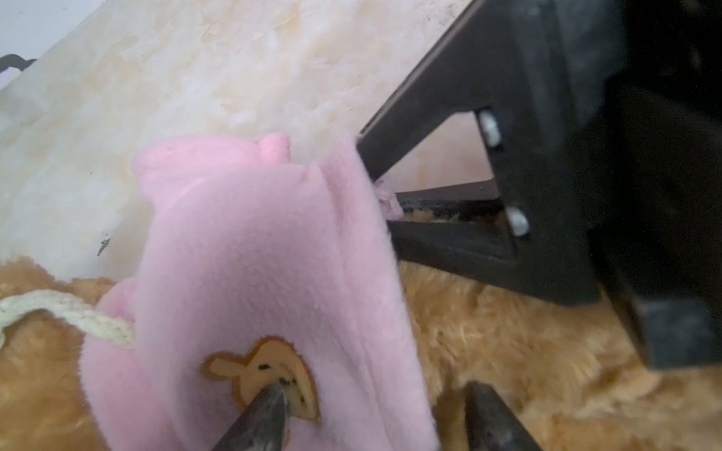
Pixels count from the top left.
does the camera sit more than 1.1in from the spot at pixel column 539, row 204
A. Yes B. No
A
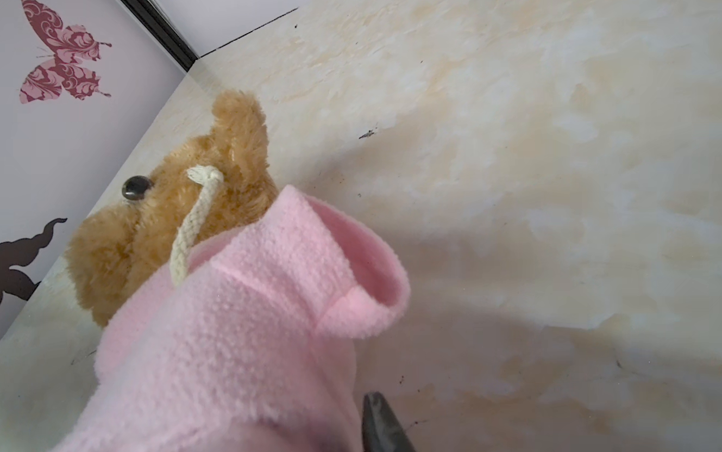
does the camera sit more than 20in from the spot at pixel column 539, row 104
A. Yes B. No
B
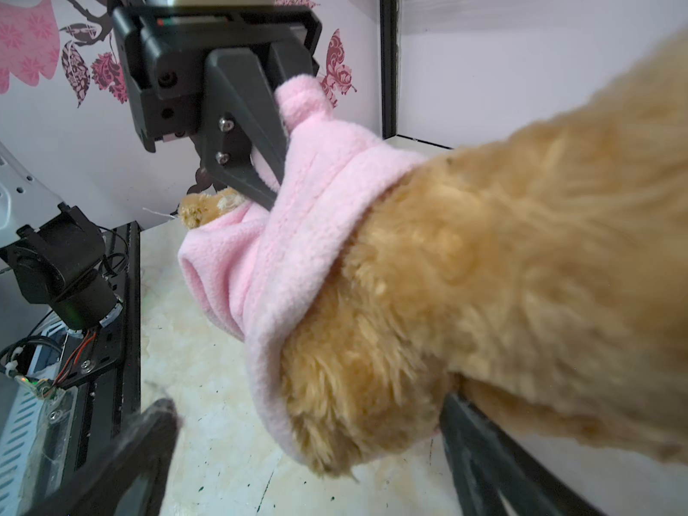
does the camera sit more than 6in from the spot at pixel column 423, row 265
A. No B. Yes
A
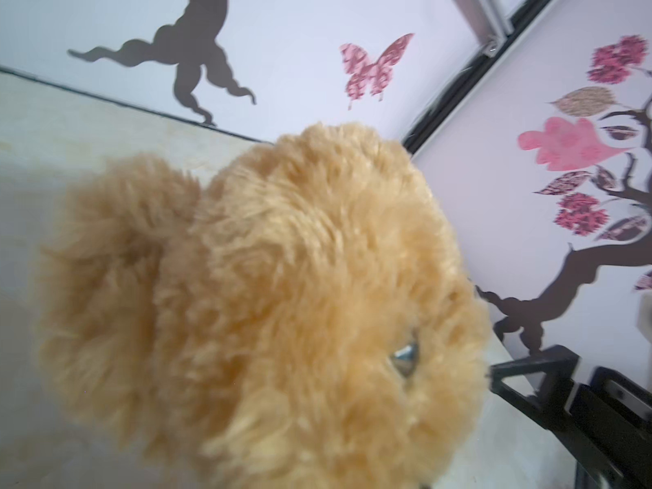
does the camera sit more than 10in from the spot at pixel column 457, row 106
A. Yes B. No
A
